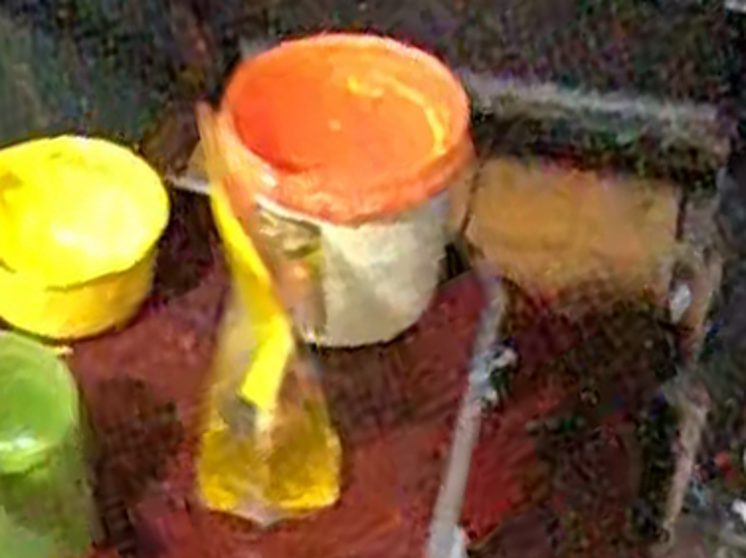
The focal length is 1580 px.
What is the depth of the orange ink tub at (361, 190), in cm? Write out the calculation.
Edges: (345, 33), (345, 348)
Physical size ≈ 17.1 cm
Apparent size = 348 - 33 = 315 px
Depth = focal length · physical size / apparent size = 1580 · 17.1 / 315 = 85.8 cm
